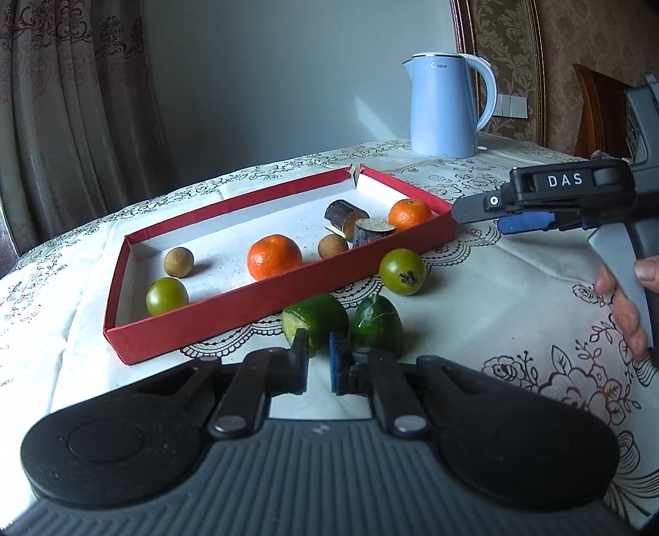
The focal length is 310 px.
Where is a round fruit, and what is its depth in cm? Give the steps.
Position in the image: (403, 270)
Edge pixels: (380, 264), (425, 279)
Size in the image = sqrt((425 - 380)^2 + (279 - 264)^2) = 47 px
Real size ≈ 3.4 cm
Depth = focal length * real size / size in the image = 310 * 3.4 / 47 = 22.4 cm
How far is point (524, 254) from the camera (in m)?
0.25
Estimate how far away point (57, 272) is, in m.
0.33
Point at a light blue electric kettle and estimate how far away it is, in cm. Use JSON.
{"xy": [445, 123], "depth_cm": 55.1}
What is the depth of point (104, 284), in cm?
28.3
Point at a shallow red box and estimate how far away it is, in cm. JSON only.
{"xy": [227, 300], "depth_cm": 19.4}
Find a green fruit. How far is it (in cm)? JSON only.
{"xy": [168, 295], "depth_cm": 20.6}
